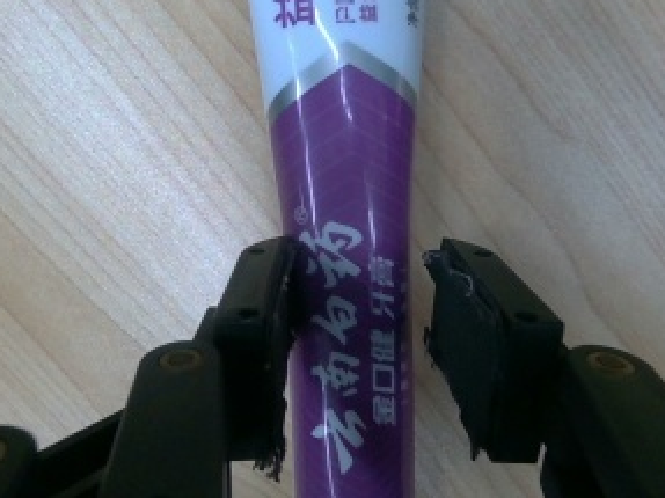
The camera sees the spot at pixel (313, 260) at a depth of 3.3 inches.
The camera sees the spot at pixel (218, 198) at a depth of 4.9 inches.
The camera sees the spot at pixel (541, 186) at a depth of 4.9 inches.
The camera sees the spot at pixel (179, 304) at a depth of 5.2 inches.
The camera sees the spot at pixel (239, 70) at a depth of 4.7 inches.
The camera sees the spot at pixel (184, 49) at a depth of 4.6 inches.
